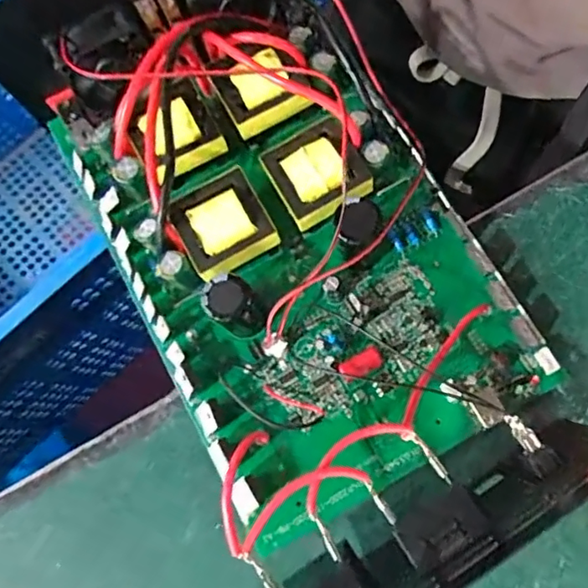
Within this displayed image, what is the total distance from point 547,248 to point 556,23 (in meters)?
0.194

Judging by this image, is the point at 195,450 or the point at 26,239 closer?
the point at 195,450

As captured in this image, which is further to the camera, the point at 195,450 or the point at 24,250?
the point at 24,250

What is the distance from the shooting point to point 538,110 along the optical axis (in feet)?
1.470

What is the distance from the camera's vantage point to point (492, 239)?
30.1cm

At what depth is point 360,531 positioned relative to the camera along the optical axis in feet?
0.885

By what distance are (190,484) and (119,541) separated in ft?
0.152

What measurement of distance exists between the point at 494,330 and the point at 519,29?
0.253 metres

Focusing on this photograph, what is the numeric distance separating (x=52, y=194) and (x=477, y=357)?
73.8 centimetres

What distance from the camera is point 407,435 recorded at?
22.2 cm

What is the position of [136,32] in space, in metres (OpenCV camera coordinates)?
(-0.082, -0.138, 0.309)

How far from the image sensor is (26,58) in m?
0.320

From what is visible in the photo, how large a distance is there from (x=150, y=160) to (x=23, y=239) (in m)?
0.621

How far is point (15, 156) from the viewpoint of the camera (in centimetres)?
85.4

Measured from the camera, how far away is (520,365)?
276mm

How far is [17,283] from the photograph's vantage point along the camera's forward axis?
2.702ft

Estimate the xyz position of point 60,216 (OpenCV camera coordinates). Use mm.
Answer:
(-333, -108, 835)

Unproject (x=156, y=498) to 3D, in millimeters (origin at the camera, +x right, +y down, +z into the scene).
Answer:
(-71, 110, 290)

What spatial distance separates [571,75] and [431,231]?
0.209 m

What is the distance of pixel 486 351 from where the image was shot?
11.02 inches
